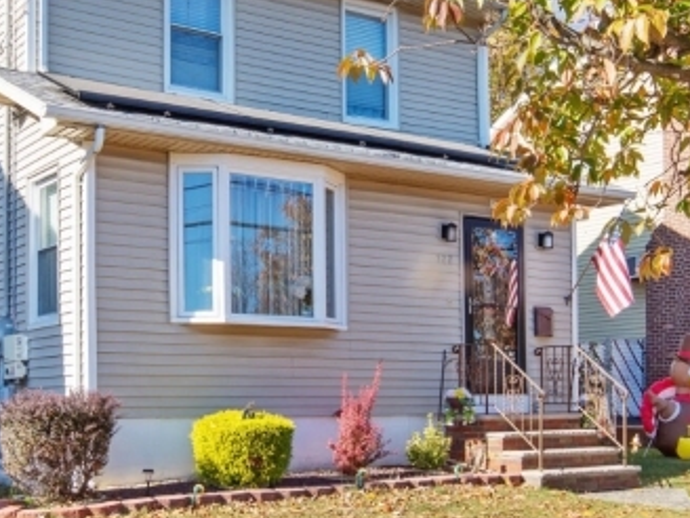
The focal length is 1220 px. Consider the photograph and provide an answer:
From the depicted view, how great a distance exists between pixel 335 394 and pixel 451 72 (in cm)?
504

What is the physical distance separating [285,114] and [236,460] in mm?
4661

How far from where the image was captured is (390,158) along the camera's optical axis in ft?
45.4

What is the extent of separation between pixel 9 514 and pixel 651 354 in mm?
15690

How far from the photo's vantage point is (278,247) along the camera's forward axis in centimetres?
1331

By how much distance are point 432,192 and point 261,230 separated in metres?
2.74

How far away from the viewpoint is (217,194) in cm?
1267

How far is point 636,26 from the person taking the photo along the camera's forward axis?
6137 millimetres

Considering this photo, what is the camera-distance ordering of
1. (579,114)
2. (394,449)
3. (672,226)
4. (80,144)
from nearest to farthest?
1. (579,114)
2. (80,144)
3. (394,449)
4. (672,226)

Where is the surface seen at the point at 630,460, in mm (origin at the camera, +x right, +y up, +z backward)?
(3608, -2535, -15709)

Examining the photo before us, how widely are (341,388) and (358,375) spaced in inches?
13.9

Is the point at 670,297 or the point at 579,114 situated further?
the point at 670,297

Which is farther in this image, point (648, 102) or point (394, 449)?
point (394, 449)

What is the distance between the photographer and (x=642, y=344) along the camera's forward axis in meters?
23.2

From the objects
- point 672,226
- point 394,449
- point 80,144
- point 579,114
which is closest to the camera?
point 579,114

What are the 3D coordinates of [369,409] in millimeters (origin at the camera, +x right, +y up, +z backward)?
(250, -1570, -12910)

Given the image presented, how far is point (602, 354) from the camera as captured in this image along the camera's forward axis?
793 inches

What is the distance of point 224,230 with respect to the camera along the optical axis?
41.6 ft

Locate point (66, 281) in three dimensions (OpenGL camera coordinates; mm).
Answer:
(-2833, -221, -12365)

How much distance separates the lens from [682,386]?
16.8m

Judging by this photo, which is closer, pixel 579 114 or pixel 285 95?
pixel 579 114

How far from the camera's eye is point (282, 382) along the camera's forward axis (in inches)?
531

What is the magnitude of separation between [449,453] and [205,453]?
3214 millimetres
